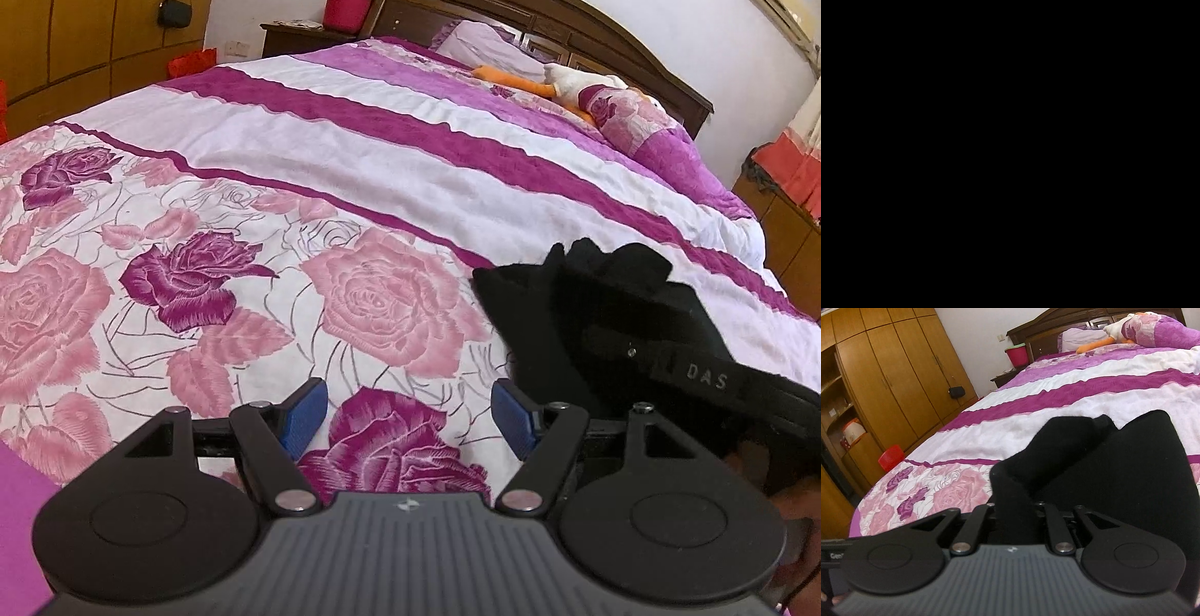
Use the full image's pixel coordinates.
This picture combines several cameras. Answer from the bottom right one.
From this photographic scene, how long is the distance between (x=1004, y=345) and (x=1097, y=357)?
1.58 m

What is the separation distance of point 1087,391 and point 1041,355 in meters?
1.59

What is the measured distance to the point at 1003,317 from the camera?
1.70m

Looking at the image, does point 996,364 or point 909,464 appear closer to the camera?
point 909,464

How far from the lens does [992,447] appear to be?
337 millimetres

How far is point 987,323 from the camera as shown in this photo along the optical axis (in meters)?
1.82

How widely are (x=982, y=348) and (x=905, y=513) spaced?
2423 millimetres

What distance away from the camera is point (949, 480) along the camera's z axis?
0.31 meters

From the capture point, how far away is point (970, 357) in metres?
2.27

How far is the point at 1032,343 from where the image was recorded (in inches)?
67.41

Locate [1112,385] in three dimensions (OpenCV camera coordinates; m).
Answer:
(0.246, -0.170, 0.361)

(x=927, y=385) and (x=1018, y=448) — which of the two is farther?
(x=927, y=385)

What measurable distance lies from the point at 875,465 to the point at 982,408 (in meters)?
1.50

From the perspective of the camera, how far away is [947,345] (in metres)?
2.13

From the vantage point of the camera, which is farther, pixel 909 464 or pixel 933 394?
pixel 933 394

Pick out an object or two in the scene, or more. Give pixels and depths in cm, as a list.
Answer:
- headboard (1048, 339): 159.0 cm

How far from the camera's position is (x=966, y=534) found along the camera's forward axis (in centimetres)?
6.4

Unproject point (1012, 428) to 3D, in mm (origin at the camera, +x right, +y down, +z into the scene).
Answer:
(-2, -55, 373)
